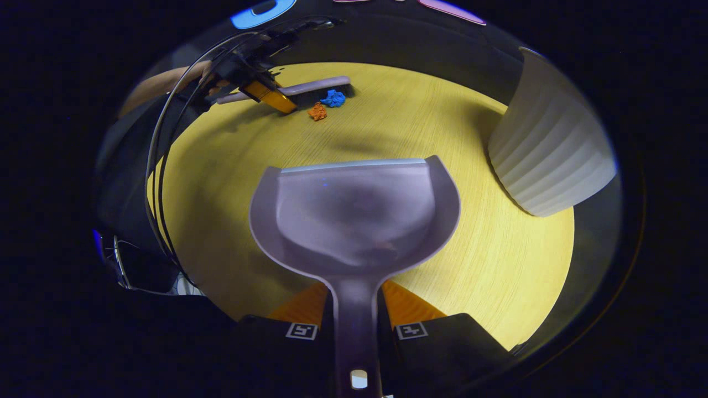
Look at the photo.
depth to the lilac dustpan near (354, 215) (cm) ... 17
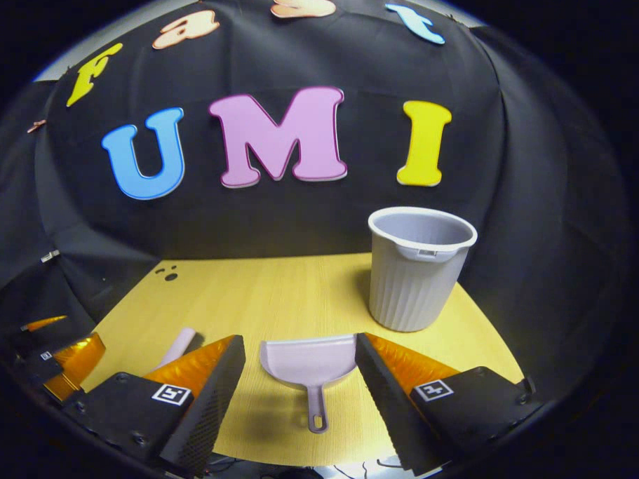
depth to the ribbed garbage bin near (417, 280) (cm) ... 35
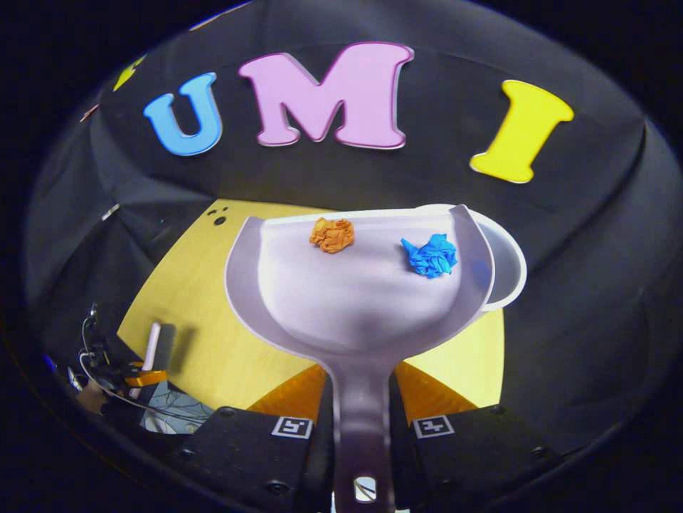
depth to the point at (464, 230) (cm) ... 16
